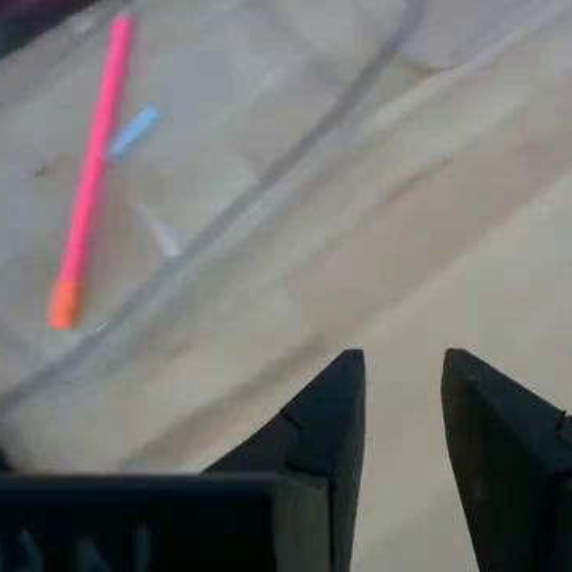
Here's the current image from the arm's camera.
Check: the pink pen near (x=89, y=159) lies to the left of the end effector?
Yep

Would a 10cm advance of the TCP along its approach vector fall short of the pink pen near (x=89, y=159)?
Yep

